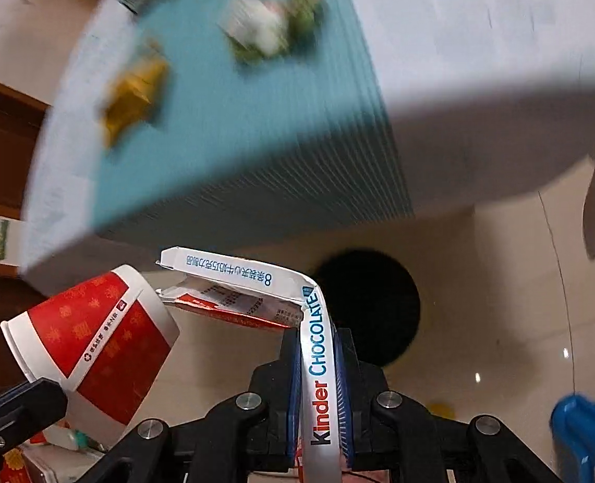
the depth at the spot at pixel [155, 450]?
Options: 10.7 centimeters | 5.6 centimeters | 20.3 centimeters
5.6 centimeters
Can you tell how far the spot at pixel [455, 20] is from the camera?
Options: 5.9 centimeters | 12.7 centimeters | 27.1 centimeters
12.7 centimeters
Tell me which of the spot at pixel [111, 460] and the spot at pixel [399, 60] is more distant from the lens.
Options: the spot at pixel [399, 60] | the spot at pixel [111, 460]
the spot at pixel [399, 60]
